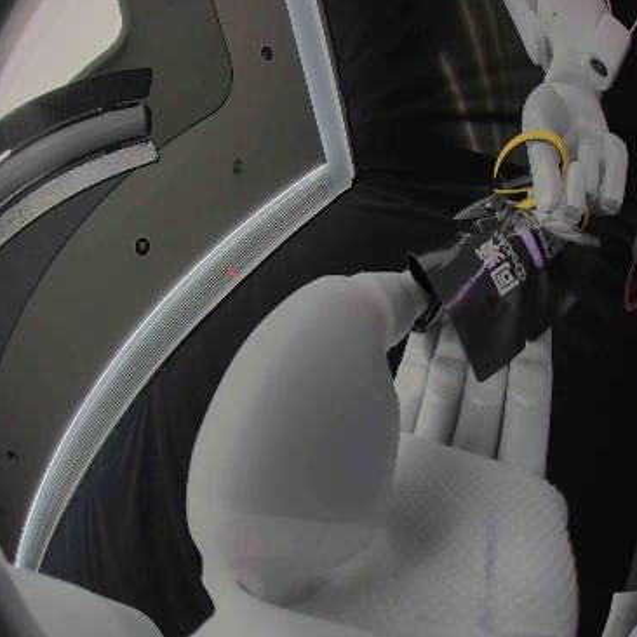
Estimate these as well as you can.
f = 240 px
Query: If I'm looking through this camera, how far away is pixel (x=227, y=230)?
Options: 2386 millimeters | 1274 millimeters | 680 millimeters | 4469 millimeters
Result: 1274 millimeters
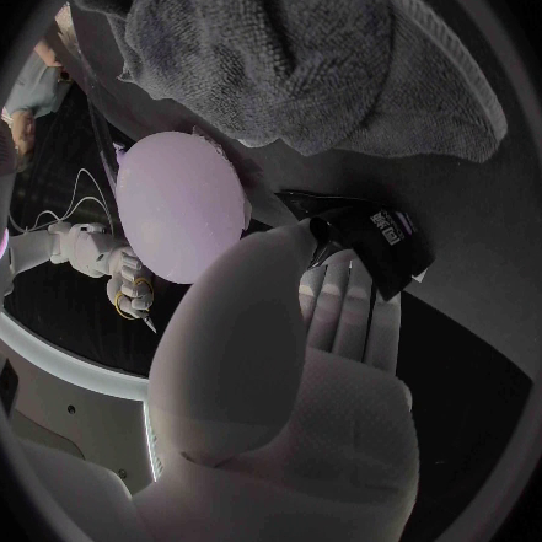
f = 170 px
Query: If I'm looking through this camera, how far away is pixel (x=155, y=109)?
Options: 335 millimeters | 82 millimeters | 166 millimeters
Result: 166 millimeters
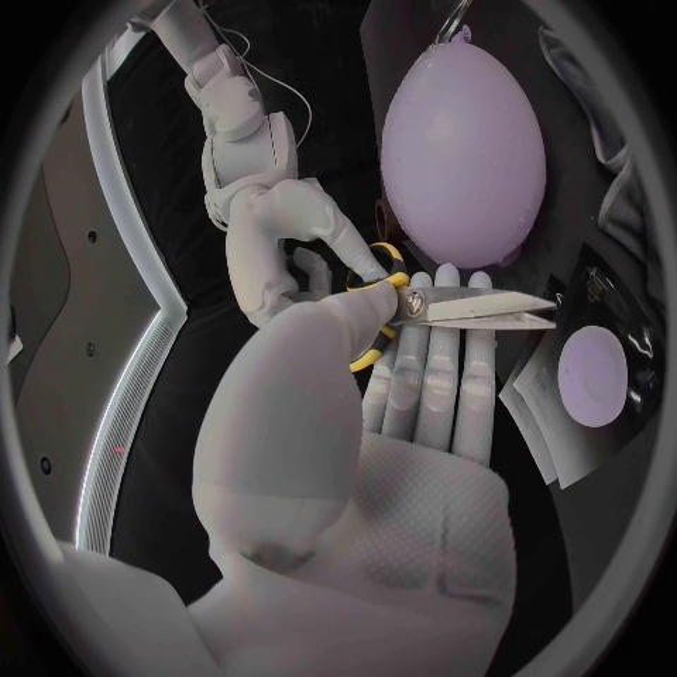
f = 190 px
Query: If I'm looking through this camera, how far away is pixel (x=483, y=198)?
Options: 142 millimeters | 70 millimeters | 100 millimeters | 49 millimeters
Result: 100 millimeters
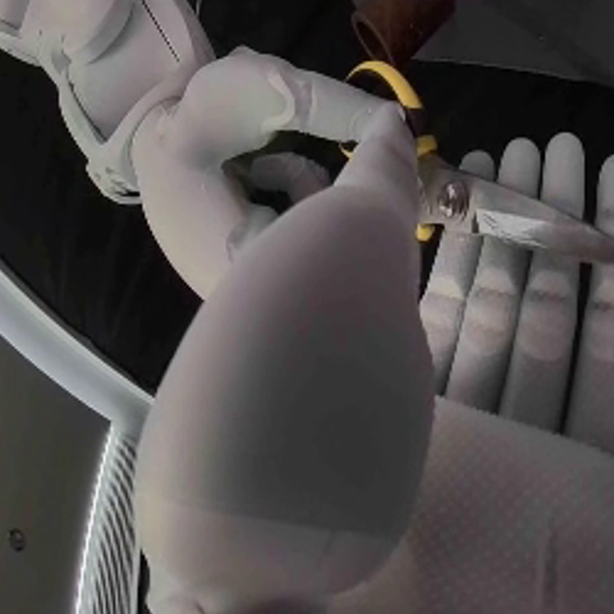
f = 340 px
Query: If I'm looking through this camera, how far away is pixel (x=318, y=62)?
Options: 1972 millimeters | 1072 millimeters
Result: 1072 millimeters
